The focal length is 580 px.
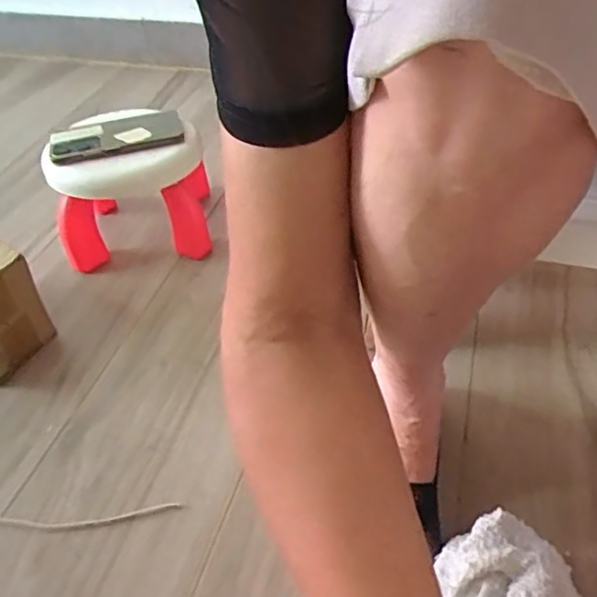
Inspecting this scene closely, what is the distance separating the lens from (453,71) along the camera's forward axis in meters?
0.169

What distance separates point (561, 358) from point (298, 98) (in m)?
0.533

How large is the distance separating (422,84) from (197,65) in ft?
4.064

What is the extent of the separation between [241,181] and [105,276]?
576mm

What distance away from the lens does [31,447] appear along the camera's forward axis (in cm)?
59.3

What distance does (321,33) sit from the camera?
0.217 metres

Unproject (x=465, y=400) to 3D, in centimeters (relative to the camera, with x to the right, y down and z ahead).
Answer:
(17.5, 10.7, 60.7)

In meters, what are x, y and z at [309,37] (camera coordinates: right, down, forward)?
(0.004, -0.098, 0.217)

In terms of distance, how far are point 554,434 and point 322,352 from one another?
1.272 feet

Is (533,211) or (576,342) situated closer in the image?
(533,211)

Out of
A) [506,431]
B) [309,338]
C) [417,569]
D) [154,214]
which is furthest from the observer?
[154,214]

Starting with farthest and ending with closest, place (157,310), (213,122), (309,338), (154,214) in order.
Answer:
(213,122)
(154,214)
(157,310)
(309,338)

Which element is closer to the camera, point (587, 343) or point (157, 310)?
point (587, 343)

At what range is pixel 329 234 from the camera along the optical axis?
27.5 cm

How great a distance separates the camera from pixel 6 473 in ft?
1.877

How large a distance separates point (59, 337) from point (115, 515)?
0.841ft

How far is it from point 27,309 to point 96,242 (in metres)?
0.154

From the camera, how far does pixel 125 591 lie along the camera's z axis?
1.587 ft

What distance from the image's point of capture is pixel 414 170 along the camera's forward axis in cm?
21.0

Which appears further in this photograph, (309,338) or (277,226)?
(309,338)

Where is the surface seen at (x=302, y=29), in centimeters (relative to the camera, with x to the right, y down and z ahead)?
(0.2, -10.0, 21.7)

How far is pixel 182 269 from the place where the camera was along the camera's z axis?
79.5 centimetres

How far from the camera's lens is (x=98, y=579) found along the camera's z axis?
1.622 ft
